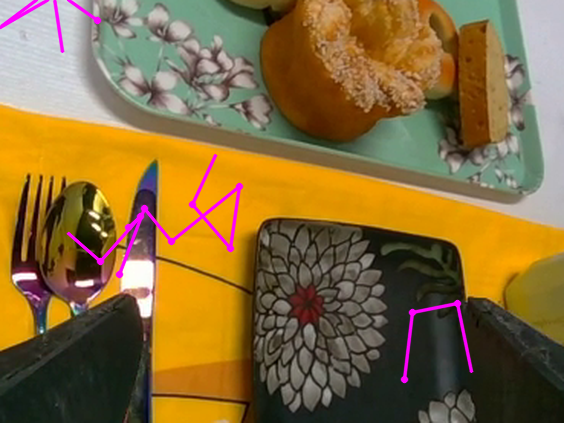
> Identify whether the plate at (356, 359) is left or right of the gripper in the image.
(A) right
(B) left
A
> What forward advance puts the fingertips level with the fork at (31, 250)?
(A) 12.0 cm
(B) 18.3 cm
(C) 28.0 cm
A
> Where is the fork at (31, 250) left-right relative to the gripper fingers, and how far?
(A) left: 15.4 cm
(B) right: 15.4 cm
A
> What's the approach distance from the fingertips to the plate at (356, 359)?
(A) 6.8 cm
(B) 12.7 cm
B
